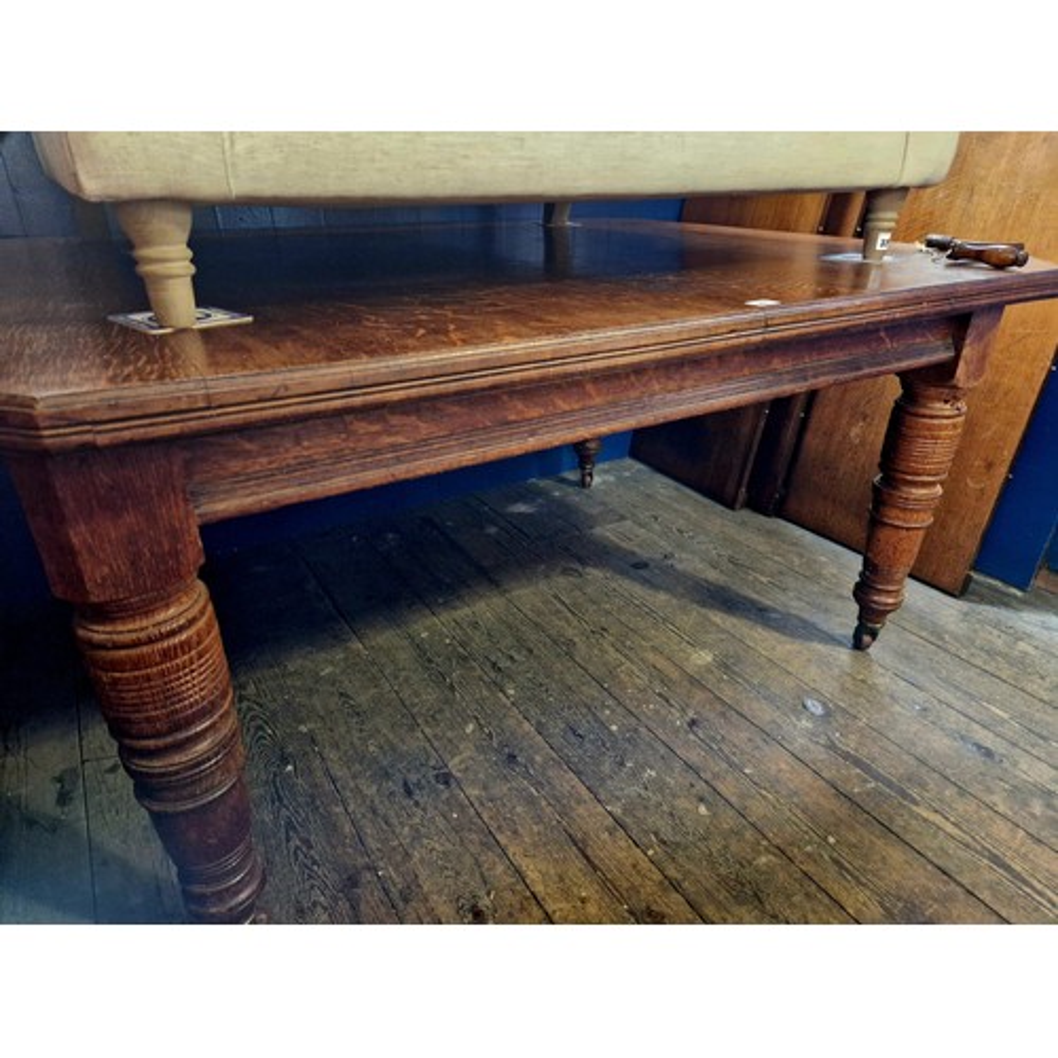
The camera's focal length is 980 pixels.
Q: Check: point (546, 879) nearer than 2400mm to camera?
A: Yes
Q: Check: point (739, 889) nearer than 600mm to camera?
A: No
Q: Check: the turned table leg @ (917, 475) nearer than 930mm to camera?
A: No
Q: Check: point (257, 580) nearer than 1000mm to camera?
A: No
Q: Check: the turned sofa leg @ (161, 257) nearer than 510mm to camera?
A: No
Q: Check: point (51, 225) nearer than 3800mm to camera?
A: Yes
